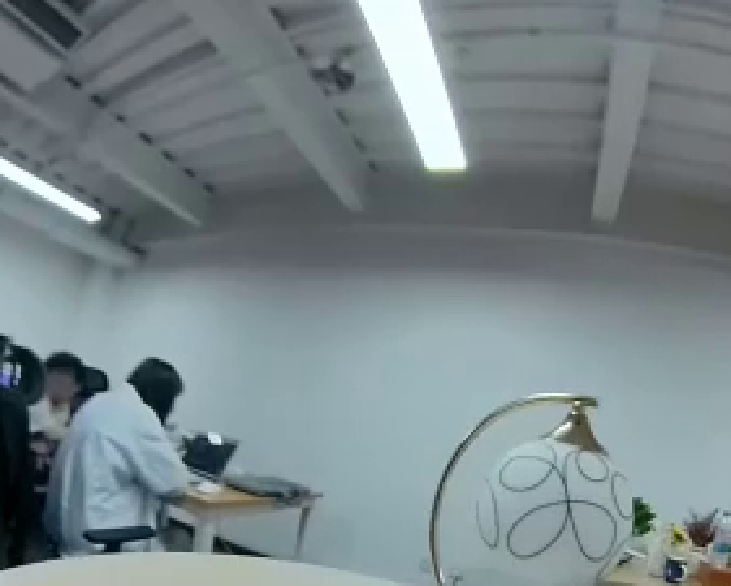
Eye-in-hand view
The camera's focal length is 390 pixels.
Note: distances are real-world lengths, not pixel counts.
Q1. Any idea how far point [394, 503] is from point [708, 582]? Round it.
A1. about 1.9 metres

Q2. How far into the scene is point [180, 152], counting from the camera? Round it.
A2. about 3.4 metres

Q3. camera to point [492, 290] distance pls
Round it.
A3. about 2.6 metres

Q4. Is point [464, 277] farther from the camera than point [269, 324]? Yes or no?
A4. no

